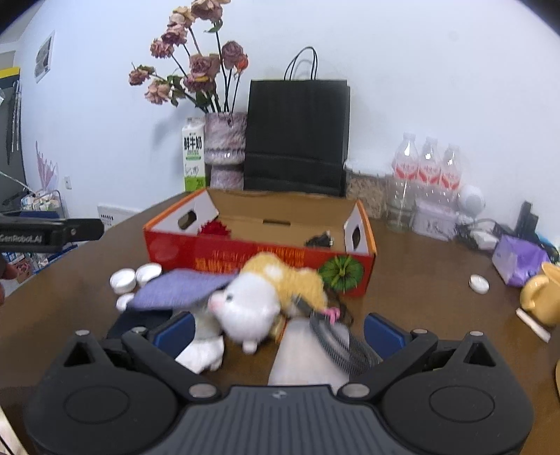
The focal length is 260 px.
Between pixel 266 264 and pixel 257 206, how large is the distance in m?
0.283

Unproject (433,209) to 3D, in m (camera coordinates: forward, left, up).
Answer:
(0.517, -0.347, 0.099)

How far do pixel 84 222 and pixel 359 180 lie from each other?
54.5 centimetres

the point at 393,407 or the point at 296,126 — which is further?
the point at 296,126

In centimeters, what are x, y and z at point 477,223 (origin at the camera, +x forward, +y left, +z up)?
(55.0, -52.8, 7.9)

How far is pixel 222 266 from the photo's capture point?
34.9 cm

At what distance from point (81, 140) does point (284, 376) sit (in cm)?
153.3

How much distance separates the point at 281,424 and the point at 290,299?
224mm

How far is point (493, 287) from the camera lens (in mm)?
358

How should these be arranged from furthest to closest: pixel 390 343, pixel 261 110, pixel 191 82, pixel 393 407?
pixel 261 110 > pixel 191 82 > pixel 390 343 > pixel 393 407

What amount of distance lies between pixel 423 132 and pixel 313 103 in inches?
11.68

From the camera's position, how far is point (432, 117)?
1.707ft

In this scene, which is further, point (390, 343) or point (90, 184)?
point (90, 184)

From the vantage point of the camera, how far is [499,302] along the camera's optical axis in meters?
0.320

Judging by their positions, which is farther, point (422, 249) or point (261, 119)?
point (261, 119)

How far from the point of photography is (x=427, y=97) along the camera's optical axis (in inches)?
19.70

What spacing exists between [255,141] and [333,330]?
541mm

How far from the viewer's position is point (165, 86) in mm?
525

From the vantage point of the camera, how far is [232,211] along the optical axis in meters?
0.558

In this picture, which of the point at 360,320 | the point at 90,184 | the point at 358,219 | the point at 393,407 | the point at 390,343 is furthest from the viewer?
the point at 90,184

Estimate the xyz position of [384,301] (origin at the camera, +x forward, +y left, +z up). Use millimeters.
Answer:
(333, -141, -67)

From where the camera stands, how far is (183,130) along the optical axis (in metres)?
0.674

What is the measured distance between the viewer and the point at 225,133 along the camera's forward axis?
2.041 feet
